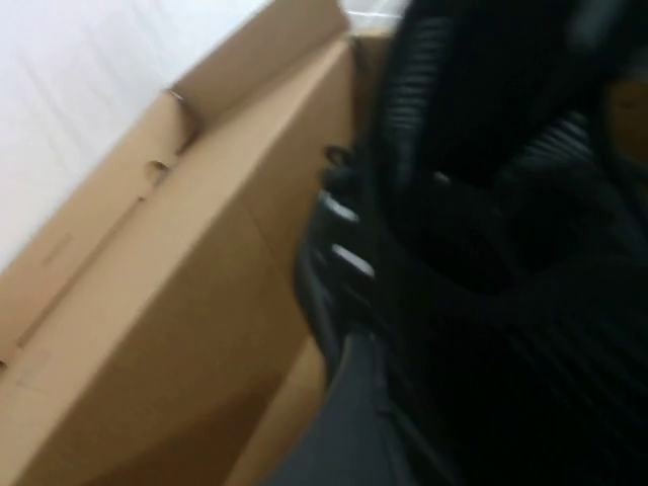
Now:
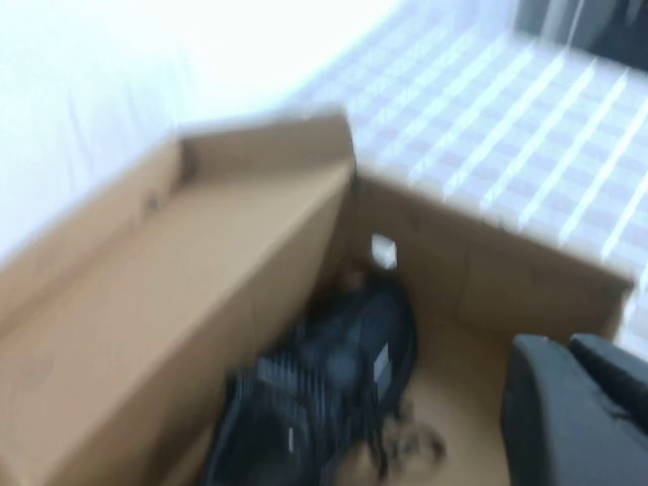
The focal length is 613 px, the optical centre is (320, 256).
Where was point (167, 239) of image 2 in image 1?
[171, 194]
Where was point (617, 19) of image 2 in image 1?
out of view
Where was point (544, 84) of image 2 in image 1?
out of view
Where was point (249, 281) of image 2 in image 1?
[244, 194]
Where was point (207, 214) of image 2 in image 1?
[208, 155]
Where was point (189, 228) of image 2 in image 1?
[191, 174]
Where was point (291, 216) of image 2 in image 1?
[284, 111]
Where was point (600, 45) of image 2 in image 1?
out of view
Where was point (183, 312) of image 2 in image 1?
[172, 247]
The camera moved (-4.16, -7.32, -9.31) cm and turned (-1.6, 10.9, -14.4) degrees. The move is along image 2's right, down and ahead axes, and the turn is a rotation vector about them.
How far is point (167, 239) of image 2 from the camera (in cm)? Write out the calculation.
Match in image 1: (171, 194)
Lens distortion: small
Without the rotation = (171, 194) rotated by (1.6, -10.9, 14.4) degrees = (65, 119)
Parallax in y = 119 - 239 = -120 px
Pixels from centre = 119 - 256 = -137 px
Depth = (focal length * move down - pixels from centre * move ahead) / parallax = (613 * (-7.32) - (-137) * (-9.31)) / (-120) = (-4487.16 - 1275.47) / (-120) = -5762.63 / (-120) = 48.0 cm
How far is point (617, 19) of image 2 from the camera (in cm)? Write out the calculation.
Match in image 1: out of view, so can't triangulate
Depth by eye: about 187.7 cm
